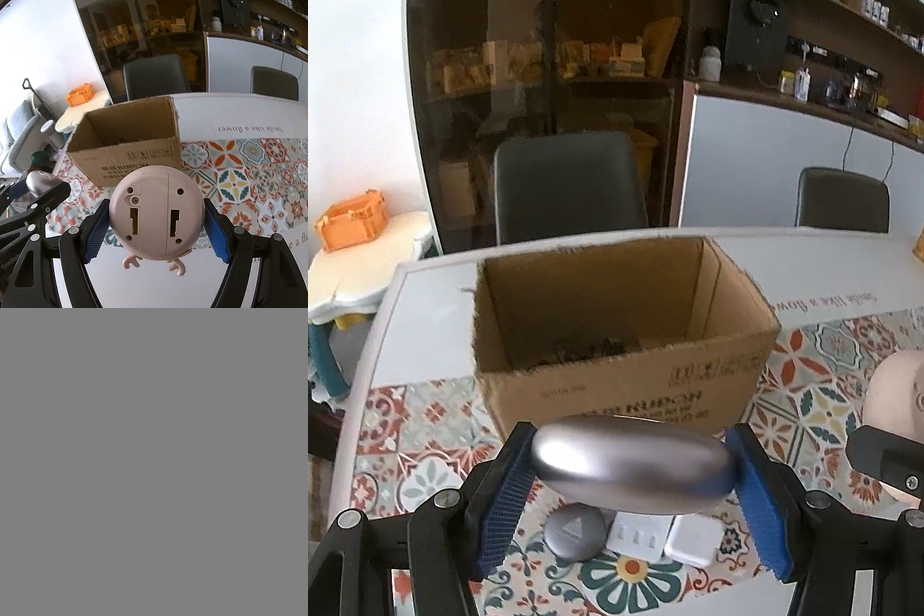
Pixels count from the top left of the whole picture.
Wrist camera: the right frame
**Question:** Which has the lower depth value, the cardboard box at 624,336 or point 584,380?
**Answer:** point 584,380

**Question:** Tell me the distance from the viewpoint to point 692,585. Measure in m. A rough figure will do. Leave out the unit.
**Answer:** 0.24

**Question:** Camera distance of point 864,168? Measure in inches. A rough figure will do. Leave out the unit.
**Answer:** 44

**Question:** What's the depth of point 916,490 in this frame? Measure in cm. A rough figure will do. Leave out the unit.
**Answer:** 8

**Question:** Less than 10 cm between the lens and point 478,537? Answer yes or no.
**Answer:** yes

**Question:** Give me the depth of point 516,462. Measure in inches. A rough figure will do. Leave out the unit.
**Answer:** 3

